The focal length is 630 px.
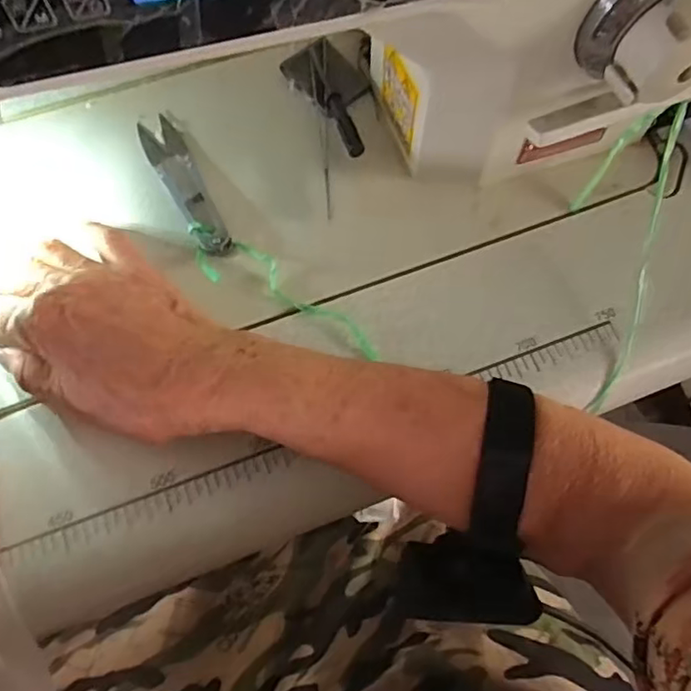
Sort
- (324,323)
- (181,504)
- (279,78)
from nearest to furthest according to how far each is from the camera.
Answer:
(181,504), (324,323), (279,78)

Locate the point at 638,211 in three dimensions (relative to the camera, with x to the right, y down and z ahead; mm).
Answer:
(168, -77, 357)

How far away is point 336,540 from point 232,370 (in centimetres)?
34.0

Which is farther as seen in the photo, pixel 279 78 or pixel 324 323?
pixel 279 78

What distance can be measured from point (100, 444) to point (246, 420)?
0.087m

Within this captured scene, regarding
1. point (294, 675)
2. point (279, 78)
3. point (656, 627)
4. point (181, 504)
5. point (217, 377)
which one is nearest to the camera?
point (656, 627)

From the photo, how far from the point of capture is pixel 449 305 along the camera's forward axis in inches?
13.29

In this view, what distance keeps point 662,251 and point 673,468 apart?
0.141 meters

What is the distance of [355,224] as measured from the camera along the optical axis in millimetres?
360

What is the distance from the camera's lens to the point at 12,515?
303 millimetres

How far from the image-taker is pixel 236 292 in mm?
339

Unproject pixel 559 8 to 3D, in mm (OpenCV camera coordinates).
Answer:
(87, -137, 260)

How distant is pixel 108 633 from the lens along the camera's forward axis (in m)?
0.497

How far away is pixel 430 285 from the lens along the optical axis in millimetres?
344

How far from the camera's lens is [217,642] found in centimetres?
51.6

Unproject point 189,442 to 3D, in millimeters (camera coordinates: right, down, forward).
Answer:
(-77, 48, 313)

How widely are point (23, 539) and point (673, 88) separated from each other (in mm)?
359

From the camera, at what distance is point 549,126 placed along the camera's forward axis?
11.61 inches

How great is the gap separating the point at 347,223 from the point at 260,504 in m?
0.162

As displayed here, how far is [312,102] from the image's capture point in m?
0.383

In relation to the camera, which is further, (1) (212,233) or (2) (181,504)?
(1) (212,233)

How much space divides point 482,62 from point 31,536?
0.298 metres

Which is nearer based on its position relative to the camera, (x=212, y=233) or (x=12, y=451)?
(x=12, y=451)
